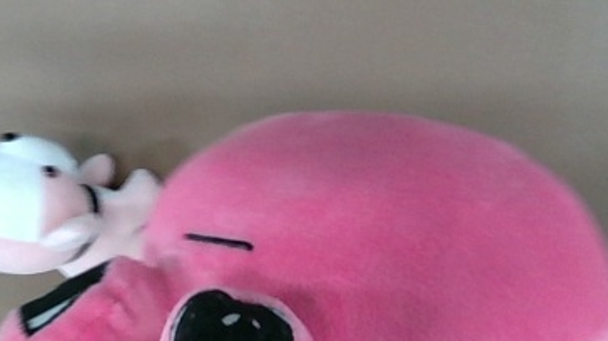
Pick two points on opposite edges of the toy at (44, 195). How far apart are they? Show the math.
Real size ≈ 10.4 cm
Endpoints: (23, 273), (58, 146)
Size in the image = √((58 − 23)² + (273 − 146)²) = 132 px
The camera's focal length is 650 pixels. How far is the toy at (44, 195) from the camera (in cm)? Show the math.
Depth = focal length × real size / size in the image = 650 × 10.4 / 132 = 51.2 cm
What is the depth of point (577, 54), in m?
0.42
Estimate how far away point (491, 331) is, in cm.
18.8
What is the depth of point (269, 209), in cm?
20.3
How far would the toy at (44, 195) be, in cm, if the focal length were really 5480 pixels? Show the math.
Depth = focal length × real size / size in the image = 5480 × 10.4 / 132 = 431.8 cm
